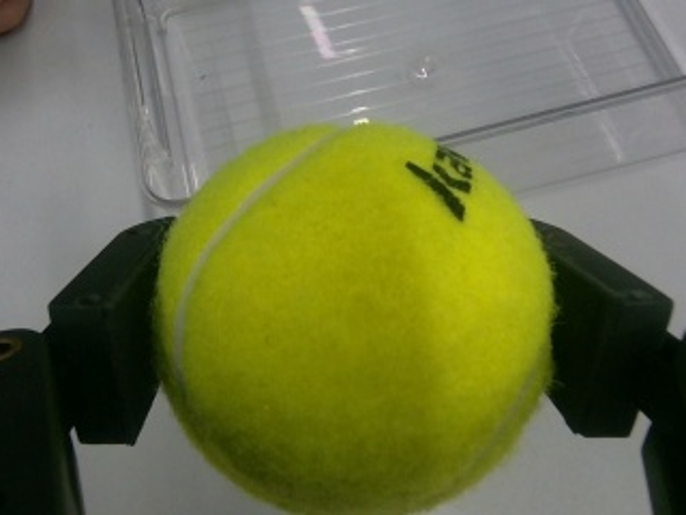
Operator: When you look at this picture and think about how far things are from the camera, which would you say is nearer, pixel (131,245) or the yellow tennis ball at (354,316)?
Robot: yellow tennis ball at (354,316)
Operator: Work out how far pixel (543,181) is from the camera's viewpoint. (in mm) Number only.
Robot: 228
Operator: How far from the camera would you say pixel (665,108) is? (in mm) Number only.
Robot: 243
Operator: Need the closer of pixel (466,337) and pixel (224,89) to the camera.
Robot: pixel (466,337)
Operator: So is pixel (187,136) further from the camera than 100 mm, would you say? (Y/N)
Robot: Y.
Operator: Depth of pixel (271,241) from the viewer? (in mm) Number only.
Robot: 67
